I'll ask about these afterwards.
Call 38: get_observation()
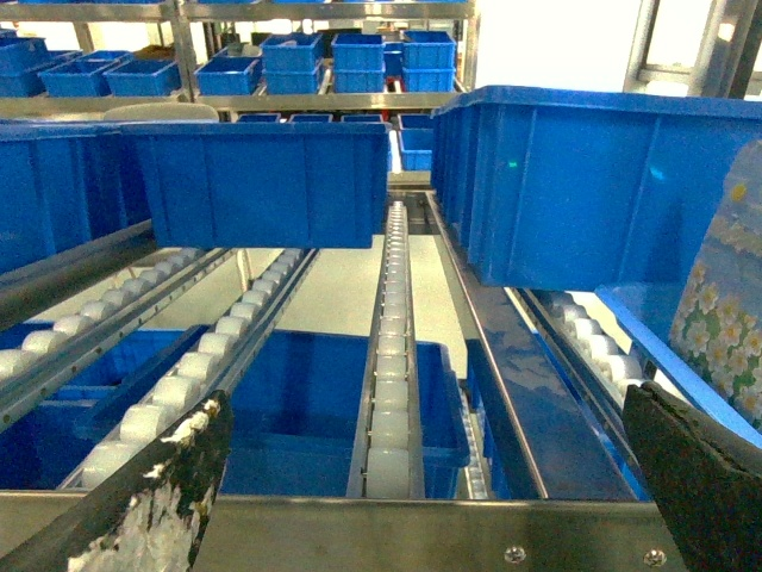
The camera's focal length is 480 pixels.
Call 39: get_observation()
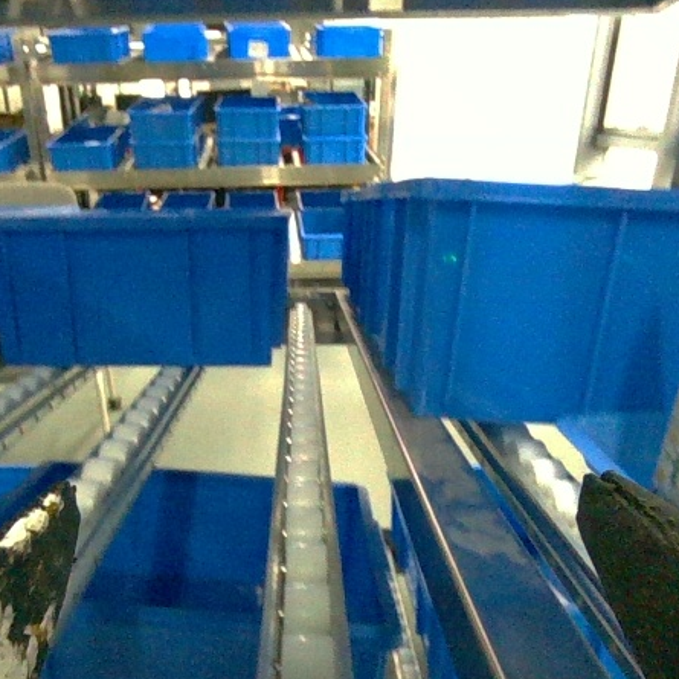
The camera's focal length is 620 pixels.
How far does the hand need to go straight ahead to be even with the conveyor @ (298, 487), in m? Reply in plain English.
0.237 m from the fingertips.
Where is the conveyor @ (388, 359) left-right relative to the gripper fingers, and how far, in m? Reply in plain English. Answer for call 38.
0.010 m to the left or so.
